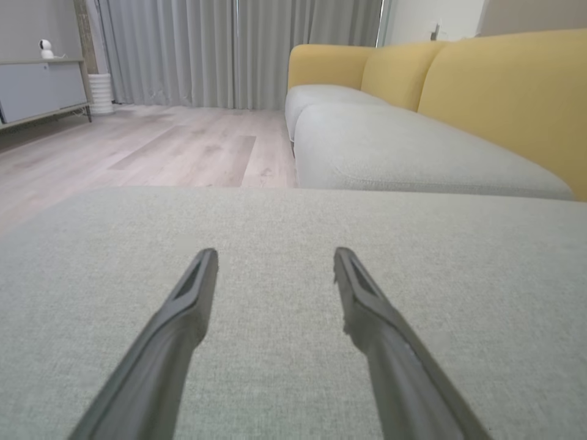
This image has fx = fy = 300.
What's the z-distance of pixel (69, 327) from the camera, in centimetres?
It's 19 centimetres away.

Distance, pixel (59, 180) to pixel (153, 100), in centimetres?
~253 centimetres

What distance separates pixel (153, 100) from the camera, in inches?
Estimated at 137 inches.

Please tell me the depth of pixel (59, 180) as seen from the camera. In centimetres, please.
Looks like 135 centimetres.

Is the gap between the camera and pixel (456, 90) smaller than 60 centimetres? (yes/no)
no

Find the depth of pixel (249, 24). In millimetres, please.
About 3224 millimetres from the camera.

